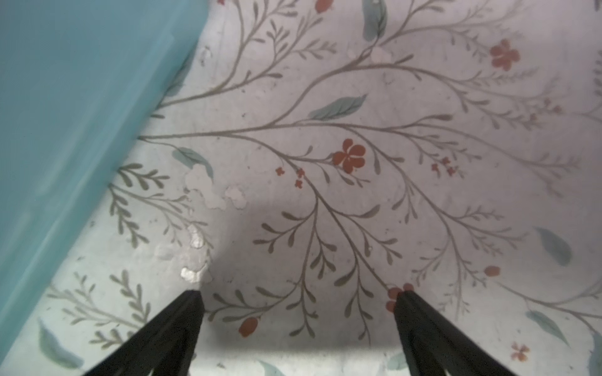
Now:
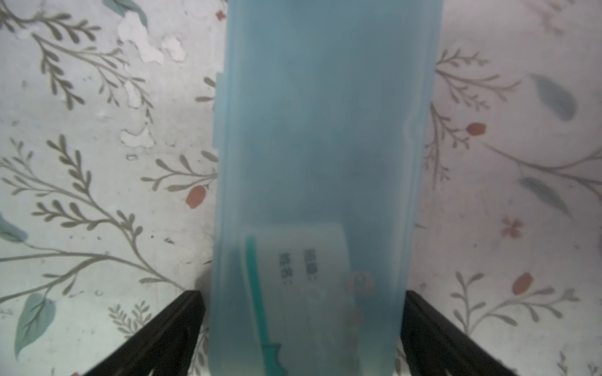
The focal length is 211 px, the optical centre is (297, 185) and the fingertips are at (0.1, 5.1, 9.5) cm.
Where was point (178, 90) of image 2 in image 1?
[237, 234]
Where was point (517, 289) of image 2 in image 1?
out of view
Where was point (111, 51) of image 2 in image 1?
[177, 198]
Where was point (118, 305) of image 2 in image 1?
out of view
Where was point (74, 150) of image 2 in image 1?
[136, 284]
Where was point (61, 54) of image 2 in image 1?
[130, 199]
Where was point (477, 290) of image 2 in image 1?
out of view
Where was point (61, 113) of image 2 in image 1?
[125, 251]
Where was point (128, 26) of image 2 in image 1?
[194, 177]
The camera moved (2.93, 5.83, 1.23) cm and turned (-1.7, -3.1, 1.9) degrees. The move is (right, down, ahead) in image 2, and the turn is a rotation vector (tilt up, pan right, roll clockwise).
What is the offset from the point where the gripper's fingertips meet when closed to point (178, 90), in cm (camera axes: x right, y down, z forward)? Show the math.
Match in image 1: (237, 234)
Lens distortion: small
Without the rotation = (237, 234) rotated by (1.7, 3.1, -1.9) degrees = (251, 229)
Disparity in y = 229 - 90 = 139 px
Pixels from centre = 229 - 185 = 44 px
Depth = (focal length * move down - pixels from centre * move ahead) / disparity = (211 * 5.83 - 44 * 1.23) / 139 = (1230.13 - 54.12) / 139 = 1176.01 / 139 = 8.5 cm
Right of the camera ≈ -4.8 cm
Down from the camera ≈ -3.6 cm
From the fingertips = (right, down, depth) - fingertips = (-4.8, -3.6, 8.5) - (0.1, 5.1, 9.5) = (-4.9, -8.7, -1.0) cm
Between the fingers? no
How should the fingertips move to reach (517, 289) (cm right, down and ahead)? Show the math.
Match in image 1: out of view, so can't triangulate
Depth ≈ 9.8 cm
Right of the camera ≈ 10.2 cm
Down from the camera ≈ 4.6 cm
From the fingertips = (right, down, depth) - fingertips = (10.2, 4.6, 9.8) - (0.1, 5.1, 9.5) = (10.1, -0.5, 0.3) cm
Between the fingers? no
